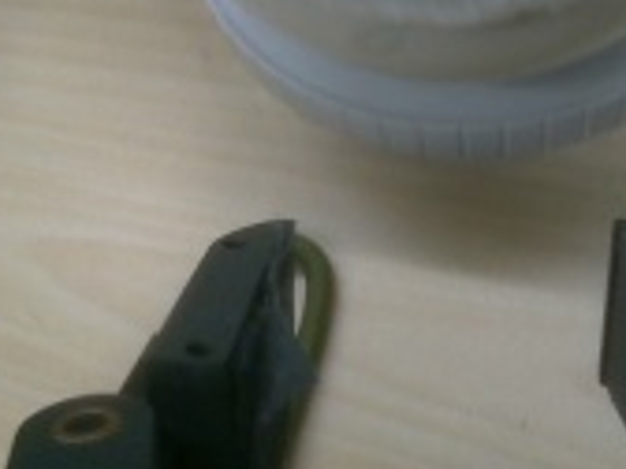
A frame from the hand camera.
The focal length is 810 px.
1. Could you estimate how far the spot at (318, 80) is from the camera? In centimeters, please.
21.2 centimetres
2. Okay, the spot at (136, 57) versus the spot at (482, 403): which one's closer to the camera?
the spot at (482, 403)
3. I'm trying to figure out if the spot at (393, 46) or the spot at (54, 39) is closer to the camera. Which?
the spot at (393, 46)
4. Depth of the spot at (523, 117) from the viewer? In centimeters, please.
19.5 centimetres
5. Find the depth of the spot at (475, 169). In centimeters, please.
20.8 centimetres
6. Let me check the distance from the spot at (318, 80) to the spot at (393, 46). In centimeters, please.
6.2 centimetres
